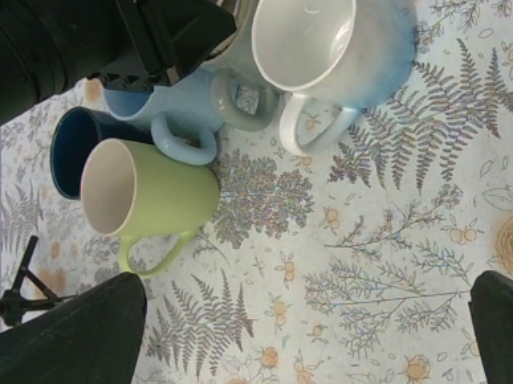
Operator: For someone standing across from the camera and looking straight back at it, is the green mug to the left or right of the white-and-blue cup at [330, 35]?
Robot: right
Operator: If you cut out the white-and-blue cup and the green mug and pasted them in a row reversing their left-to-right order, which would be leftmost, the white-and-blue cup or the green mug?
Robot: the white-and-blue cup
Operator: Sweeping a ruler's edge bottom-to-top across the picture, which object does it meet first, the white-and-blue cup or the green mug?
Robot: the green mug
